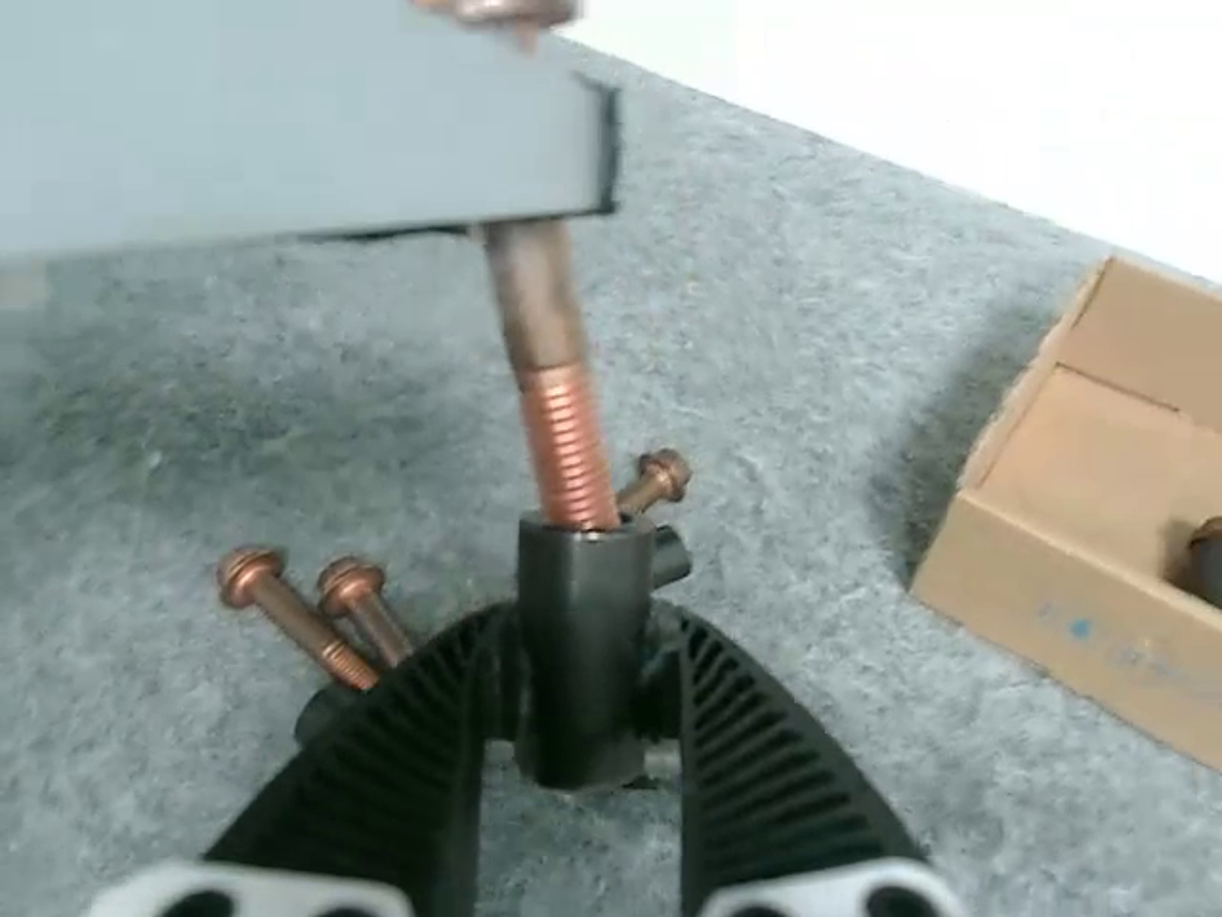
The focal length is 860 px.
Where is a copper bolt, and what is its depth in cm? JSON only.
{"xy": [350, 583], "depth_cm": 25.0}
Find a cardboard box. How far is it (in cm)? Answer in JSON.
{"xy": [1093, 472], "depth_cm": 31.2}
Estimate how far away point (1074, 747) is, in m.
0.239
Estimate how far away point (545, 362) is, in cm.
11.5
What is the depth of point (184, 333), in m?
0.339
